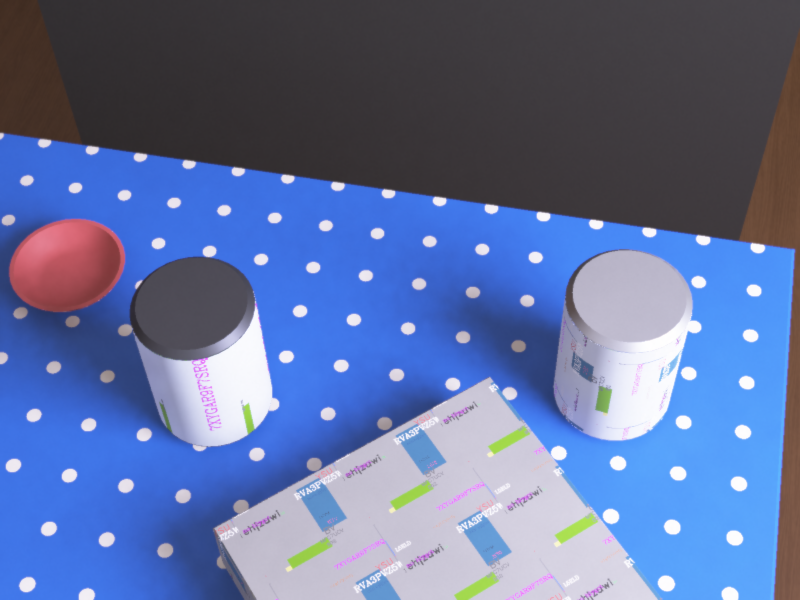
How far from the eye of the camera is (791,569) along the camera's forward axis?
1.81 m

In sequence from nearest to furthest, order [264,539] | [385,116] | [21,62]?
1. [264,539]
2. [385,116]
3. [21,62]

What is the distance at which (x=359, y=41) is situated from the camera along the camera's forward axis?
4.493 feet

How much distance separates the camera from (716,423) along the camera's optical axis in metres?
0.90

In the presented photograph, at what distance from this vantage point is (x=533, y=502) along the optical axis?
0.81 metres

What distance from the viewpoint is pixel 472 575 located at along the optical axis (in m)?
0.79

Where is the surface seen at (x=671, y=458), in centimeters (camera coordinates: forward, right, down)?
(88.2, 17.0, 9.9)

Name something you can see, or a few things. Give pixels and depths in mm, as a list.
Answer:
- can (202, 350): 806 mm

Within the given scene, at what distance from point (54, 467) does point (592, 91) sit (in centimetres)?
69.3

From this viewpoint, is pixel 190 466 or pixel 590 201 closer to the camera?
pixel 190 466

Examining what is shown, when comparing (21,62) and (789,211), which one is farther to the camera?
(21,62)

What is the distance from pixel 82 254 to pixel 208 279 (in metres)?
0.18

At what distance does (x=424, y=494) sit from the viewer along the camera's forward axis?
0.82m

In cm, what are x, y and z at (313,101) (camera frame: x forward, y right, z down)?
(145.4, -8.9, -20.5)

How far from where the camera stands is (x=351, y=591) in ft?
2.57

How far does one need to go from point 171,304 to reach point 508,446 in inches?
8.48

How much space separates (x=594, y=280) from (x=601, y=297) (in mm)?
13

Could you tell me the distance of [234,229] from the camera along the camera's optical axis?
3.263 feet
